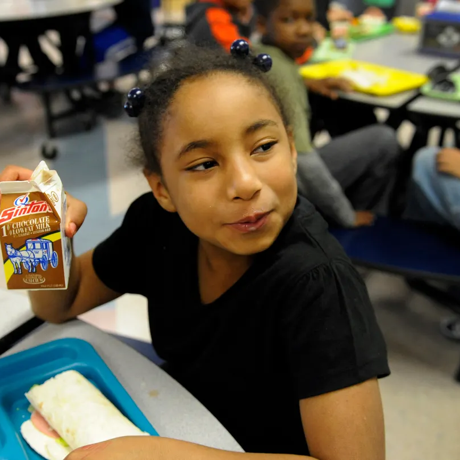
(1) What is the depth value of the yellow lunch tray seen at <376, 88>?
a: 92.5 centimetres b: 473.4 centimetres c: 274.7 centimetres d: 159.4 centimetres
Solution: d
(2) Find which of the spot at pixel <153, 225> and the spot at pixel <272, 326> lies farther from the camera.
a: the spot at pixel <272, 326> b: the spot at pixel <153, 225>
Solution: b
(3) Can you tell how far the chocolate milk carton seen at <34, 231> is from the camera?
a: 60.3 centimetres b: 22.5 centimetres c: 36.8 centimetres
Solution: a
